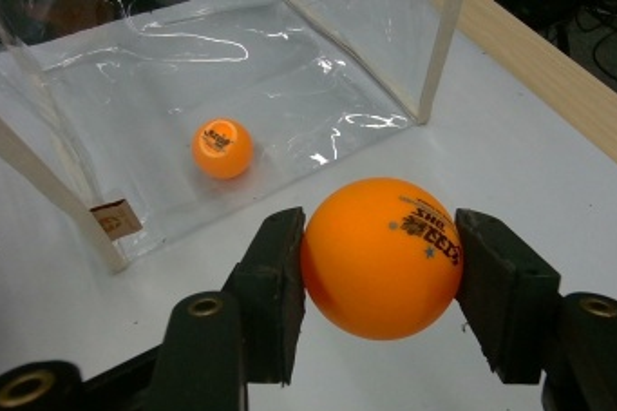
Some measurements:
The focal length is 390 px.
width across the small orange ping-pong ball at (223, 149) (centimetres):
4
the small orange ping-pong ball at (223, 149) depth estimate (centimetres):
25
